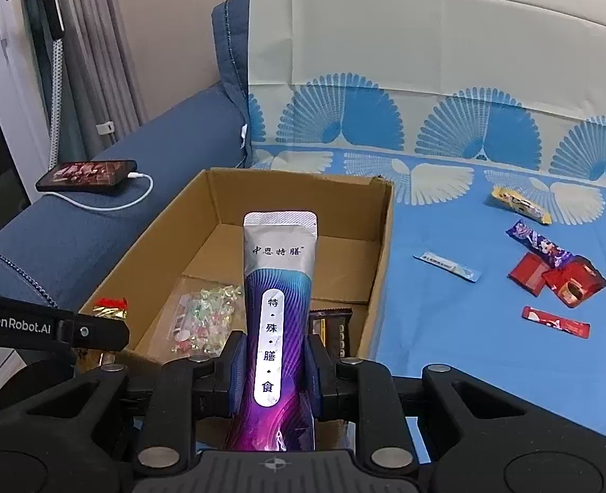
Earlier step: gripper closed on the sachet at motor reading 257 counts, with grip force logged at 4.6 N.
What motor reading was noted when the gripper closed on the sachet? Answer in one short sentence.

The motor reading was 257 counts.

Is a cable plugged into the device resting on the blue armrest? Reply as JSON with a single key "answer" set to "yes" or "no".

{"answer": "yes"}

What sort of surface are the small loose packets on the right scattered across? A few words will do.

A blue patterned fabric cover

How far from the camera would you say the spot at (387, 56) is? In mm, please.

722 mm

How far away does the purple wrapper at pixel (539, 241) sit from the point where this was shot? In mm, please.

555 mm

The yellow wrapper at pixel (521, 205) or the phone at pixel (88, 174): which one is farther away from the camera?

the yellow wrapper

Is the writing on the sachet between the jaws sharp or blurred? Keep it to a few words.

Sharp enough to read

Which one is farther, camera-wise: the spot at (414, 239) or the spot at (531, 390)?

the spot at (414, 239)

